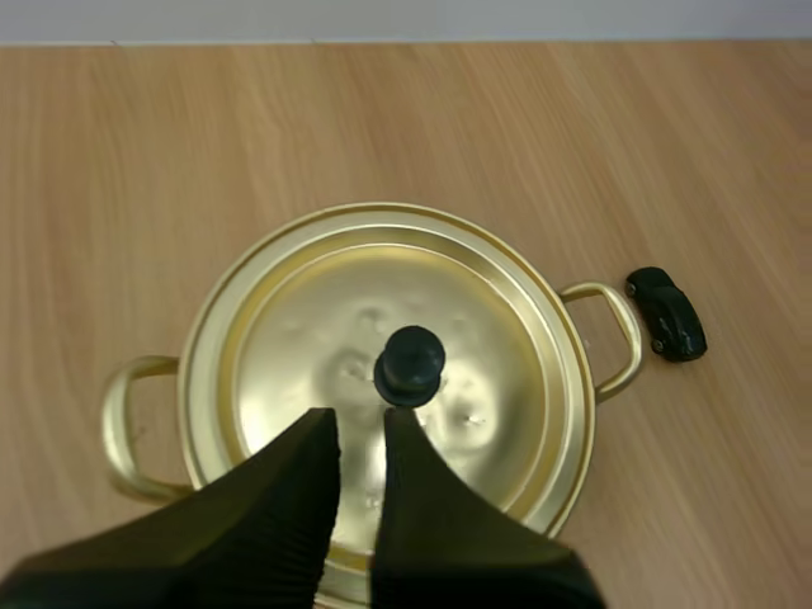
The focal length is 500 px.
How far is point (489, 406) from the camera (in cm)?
20.7
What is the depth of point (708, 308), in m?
0.346
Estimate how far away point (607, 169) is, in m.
0.385
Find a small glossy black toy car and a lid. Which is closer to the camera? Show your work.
Small glossy black toy car: pixel (666, 310), depth ≈ 31.2 cm
Lid: pixel (294, 329), depth ≈ 20.6 cm
Depths: 20.6 < 31.2
Closer: lid
